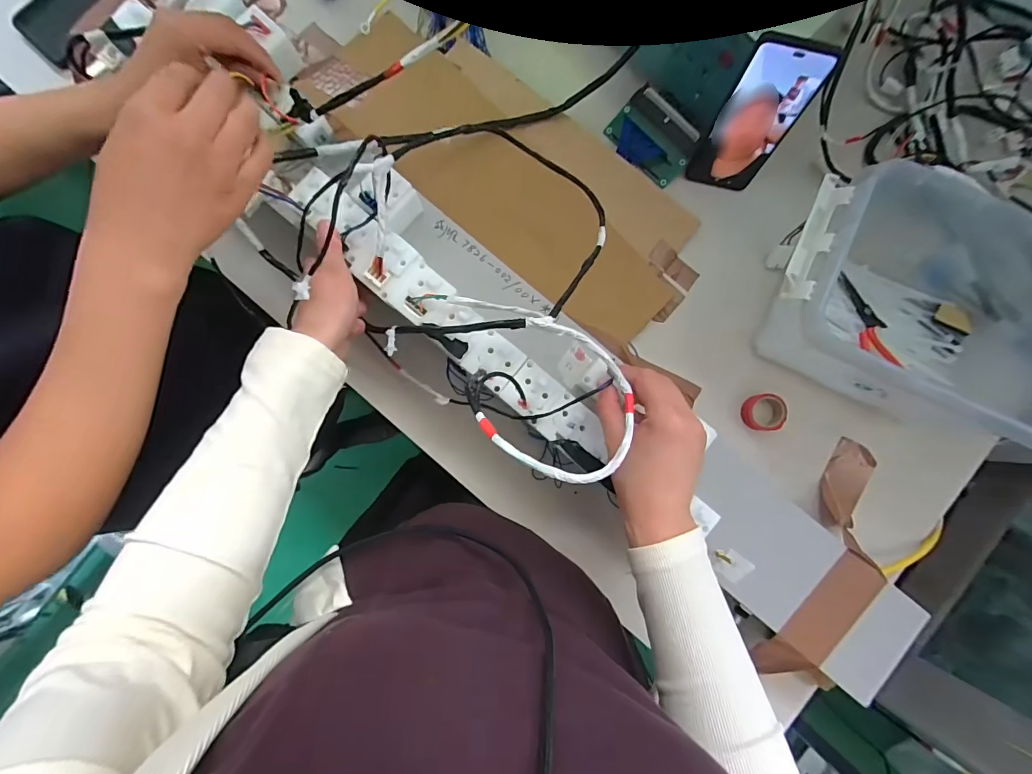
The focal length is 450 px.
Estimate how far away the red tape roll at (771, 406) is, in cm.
51.8
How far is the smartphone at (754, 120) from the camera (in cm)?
47.6
